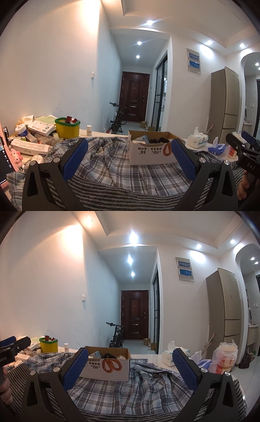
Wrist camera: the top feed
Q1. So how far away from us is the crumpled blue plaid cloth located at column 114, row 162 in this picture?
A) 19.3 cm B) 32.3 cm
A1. B

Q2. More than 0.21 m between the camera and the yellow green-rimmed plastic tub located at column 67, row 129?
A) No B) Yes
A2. B

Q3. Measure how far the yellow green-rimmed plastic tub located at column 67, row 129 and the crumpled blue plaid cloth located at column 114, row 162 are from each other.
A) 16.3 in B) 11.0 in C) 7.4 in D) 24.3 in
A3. B

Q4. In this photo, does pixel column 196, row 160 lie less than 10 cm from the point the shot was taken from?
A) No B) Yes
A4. B

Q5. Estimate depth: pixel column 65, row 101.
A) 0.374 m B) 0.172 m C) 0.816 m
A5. C

